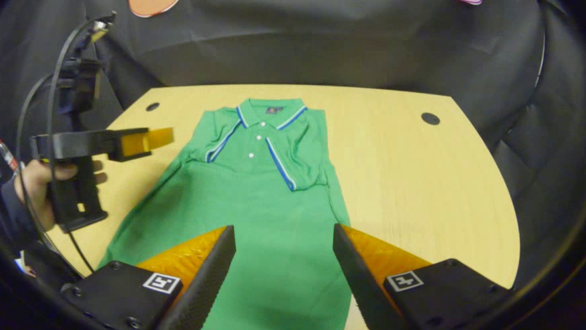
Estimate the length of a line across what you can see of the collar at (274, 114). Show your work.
True span: about 15.7 cm
Edges: (238, 114), (301, 114)
Apparent span = 301 - 238 = 63 px
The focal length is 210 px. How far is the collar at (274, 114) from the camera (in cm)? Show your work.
Depth = focal length * true span / apparent span = 210 * 15.7 / 63 = 52.3 cm
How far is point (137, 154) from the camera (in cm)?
23.0
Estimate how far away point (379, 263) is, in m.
0.086
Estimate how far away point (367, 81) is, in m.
0.598
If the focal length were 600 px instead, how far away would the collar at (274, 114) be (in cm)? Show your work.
Depth = focal length * true span / apparent span = 600 * 15.7 / 63 = 149.5 cm
